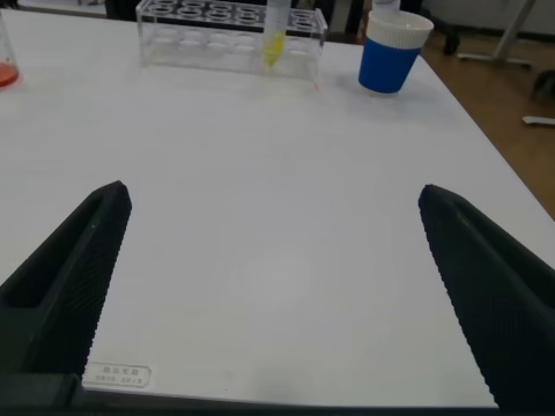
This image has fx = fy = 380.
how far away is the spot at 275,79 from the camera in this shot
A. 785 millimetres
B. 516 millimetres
B
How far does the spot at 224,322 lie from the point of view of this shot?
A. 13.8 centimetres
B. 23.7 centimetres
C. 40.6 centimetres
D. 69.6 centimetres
B
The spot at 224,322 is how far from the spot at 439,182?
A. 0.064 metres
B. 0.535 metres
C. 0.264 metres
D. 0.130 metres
C
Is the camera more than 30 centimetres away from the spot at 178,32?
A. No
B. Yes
B
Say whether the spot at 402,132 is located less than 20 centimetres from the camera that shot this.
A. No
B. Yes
A
